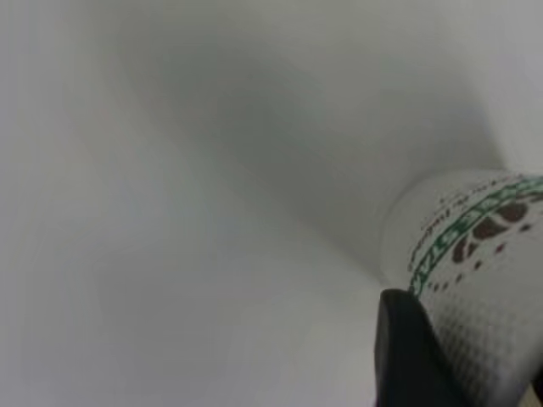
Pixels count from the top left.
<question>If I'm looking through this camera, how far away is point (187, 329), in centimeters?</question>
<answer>About 21.4 cm.</answer>
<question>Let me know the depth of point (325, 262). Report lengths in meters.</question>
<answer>About 0.213 m.</answer>
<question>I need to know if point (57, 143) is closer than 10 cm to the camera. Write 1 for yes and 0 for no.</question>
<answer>0</answer>
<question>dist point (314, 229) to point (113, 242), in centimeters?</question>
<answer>About 7.9 cm.</answer>
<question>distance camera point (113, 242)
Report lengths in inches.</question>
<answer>About 8.0 in.</answer>
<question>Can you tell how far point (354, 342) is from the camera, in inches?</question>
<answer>About 8.7 in.</answer>
